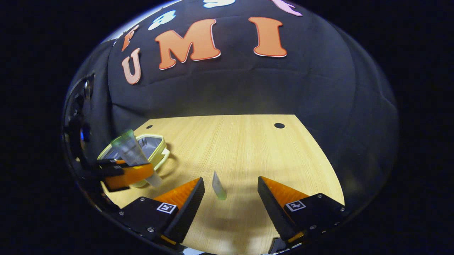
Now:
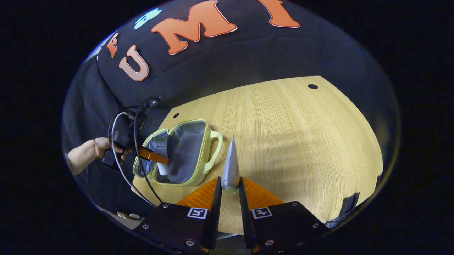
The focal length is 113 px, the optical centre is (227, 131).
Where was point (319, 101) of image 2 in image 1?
[278, 141]
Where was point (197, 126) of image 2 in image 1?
[157, 141]
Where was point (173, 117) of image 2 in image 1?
[147, 127]
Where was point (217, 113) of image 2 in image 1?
[180, 135]
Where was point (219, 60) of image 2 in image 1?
[197, 86]
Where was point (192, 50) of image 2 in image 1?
[177, 70]
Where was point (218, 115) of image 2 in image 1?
[180, 136]
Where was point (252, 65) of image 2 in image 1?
[225, 96]
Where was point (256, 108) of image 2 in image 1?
[213, 138]
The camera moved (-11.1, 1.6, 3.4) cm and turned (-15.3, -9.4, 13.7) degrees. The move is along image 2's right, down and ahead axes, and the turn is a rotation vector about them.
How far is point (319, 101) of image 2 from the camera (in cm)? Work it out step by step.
Match in image 1: (278, 141)
Lens distortion: too large to triangulate
Depth ≈ 35.9 cm
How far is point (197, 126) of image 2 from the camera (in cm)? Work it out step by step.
Match in image 1: (157, 141)
Lens distortion: too large to triangulate
Depth ≈ 45.7 cm
